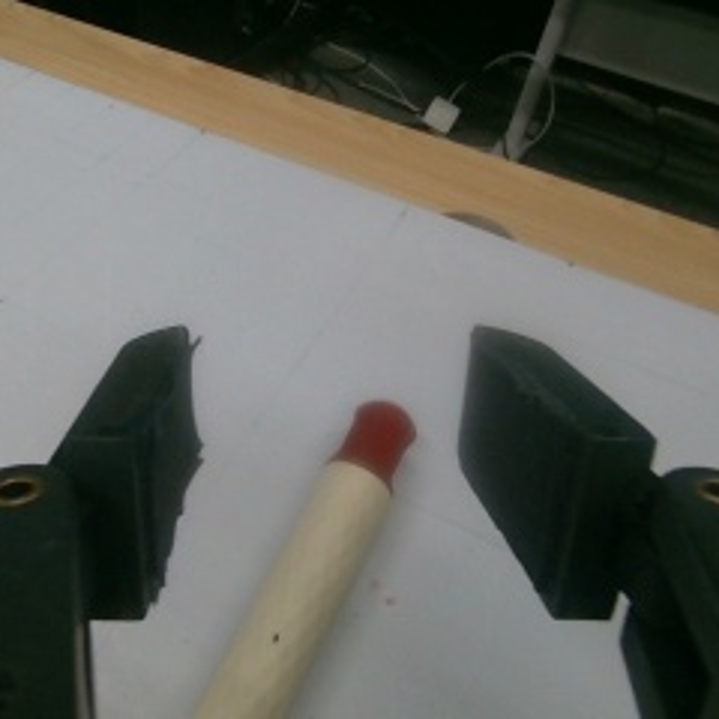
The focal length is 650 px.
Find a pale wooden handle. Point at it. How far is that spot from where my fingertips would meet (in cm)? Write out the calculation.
Where the fingertips would meet: pixel (328, 397), depth ≈ 11.2 cm
Pale wooden handle: pixel (304, 585), depth ≈ 17.5 cm
Ahead = object depth - fingertip depth = 17.5 - 11.2 = 6.3 cm
Right of the fingertips ≈ -0.2 cm
Down from the fingertips ≈ 5.4 cm
Straight-line distance = sqrt(ahead^2 + right^2 + down^2) = sqrt(6.3^2 + (-0.2)^2 + 5.4^2) = 8.3 cm
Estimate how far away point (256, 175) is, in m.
0.329
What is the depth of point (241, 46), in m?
1.587
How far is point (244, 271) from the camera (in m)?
0.284
